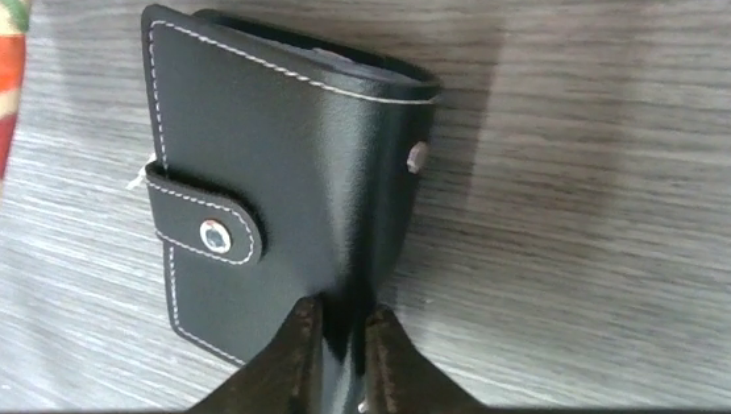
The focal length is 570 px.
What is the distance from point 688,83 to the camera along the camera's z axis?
0.340 feet

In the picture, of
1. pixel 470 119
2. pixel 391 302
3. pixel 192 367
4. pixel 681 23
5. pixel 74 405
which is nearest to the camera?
pixel 681 23

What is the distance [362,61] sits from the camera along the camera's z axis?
127 mm

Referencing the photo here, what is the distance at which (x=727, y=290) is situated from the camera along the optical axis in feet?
0.369

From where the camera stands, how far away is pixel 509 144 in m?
0.124

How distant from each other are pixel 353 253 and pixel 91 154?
0.119 m

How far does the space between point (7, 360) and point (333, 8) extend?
28.2cm

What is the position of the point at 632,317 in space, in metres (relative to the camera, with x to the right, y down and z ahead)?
(0.059, 0.024, 0.124)

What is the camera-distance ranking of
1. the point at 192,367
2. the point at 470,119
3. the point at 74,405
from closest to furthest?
the point at 470,119 → the point at 192,367 → the point at 74,405

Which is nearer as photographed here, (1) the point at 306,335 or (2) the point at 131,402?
(1) the point at 306,335

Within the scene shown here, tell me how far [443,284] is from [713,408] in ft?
0.215

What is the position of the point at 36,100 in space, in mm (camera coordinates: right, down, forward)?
(-115, -37, 199)

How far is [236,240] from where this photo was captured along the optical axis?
0.458 ft

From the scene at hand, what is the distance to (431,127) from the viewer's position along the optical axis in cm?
12.2

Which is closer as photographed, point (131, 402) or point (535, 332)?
point (535, 332)

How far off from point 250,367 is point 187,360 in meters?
0.133

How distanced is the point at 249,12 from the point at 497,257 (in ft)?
0.279

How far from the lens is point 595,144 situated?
115mm

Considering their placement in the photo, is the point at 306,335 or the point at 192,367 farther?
the point at 192,367

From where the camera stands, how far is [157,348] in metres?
0.221

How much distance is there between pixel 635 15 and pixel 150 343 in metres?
0.199

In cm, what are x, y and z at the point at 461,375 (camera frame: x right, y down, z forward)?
(2.6, 4.6, 15.2)

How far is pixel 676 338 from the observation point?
12.1 centimetres
